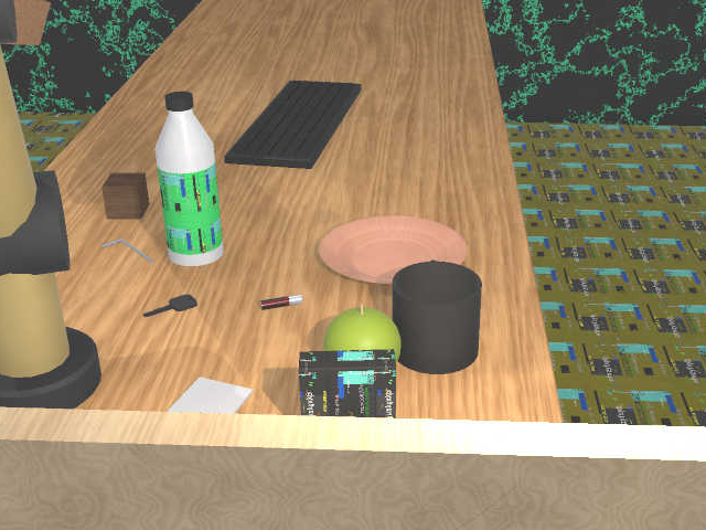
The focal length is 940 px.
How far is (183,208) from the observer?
1.063m

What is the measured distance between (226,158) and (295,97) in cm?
25.9

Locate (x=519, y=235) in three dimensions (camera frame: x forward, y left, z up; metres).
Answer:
(1.151, -0.203, 0.036)

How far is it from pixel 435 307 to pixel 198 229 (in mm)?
340

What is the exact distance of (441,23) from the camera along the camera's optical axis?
6.740ft

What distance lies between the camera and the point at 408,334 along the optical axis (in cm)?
88.9

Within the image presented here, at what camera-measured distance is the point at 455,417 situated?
2.754 ft

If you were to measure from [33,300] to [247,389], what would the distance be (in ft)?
0.674

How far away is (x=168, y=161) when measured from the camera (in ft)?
3.412

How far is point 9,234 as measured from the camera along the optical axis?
773 millimetres

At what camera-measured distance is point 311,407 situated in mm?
803

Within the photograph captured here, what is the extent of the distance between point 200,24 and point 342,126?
0.729 m

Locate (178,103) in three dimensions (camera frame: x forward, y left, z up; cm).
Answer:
(102.3, 18.9, 17.4)

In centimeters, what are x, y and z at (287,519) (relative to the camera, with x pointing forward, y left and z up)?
(37.2, 2.6, -10.0)

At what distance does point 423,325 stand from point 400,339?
36 millimetres

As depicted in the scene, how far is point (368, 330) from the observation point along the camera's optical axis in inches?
33.63

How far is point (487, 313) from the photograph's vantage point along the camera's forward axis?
99.5 cm

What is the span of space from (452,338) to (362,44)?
1159mm
